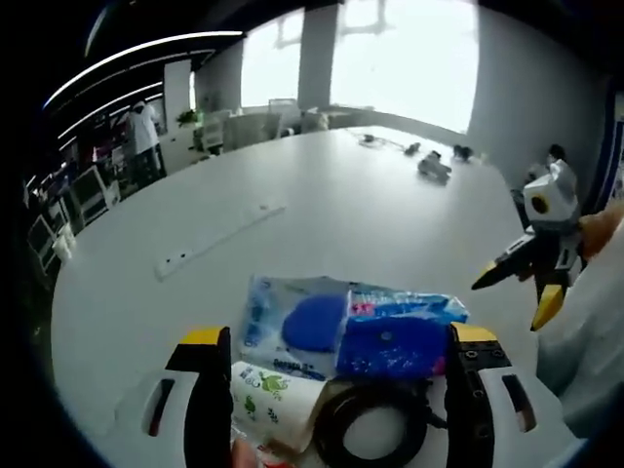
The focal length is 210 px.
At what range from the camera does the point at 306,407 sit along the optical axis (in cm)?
11.0

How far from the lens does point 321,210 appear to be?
43.3cm

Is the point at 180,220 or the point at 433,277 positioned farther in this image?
the point at 180,220

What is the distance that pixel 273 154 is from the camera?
2.453 ft

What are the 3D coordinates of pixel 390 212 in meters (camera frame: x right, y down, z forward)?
(0.130, -0.064, 0.448)

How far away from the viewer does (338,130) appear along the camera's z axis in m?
1.26

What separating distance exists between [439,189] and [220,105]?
16.788 ft

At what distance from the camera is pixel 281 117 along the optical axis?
4.157ft

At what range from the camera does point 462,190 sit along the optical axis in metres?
0.62

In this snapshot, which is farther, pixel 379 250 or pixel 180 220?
pixel 180 220

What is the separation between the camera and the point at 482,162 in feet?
3.85

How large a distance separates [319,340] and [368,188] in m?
0.42

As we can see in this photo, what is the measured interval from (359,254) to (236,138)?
1281mm

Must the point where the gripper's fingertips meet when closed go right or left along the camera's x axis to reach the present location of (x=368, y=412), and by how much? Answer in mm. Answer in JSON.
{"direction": "right", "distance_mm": 38}

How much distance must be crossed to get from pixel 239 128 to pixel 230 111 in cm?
180.0

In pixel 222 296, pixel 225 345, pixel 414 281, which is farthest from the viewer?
pixel 414 281

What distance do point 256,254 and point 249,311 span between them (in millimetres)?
124

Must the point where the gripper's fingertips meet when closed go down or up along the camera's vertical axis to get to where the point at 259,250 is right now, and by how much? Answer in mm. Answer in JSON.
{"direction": "up", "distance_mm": 35}

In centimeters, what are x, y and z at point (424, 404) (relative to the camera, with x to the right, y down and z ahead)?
(9.3, 16.5, 14.4)

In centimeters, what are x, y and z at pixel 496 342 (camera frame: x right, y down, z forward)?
(7.9, 4.9, 6.7)

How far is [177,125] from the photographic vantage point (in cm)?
218.4

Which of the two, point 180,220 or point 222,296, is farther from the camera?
point 180,220

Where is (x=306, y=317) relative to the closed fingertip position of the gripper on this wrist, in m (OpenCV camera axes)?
(-0.027, 0.038, 0.102)

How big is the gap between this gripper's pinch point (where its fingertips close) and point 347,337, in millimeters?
80

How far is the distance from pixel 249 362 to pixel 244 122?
4.606 feet

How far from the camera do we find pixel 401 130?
1953mm

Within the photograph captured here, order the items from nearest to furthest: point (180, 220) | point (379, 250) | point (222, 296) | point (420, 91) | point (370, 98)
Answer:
point (222, 296), point (379, 250), point (180, 220), point (420, 91), point (370, 98)
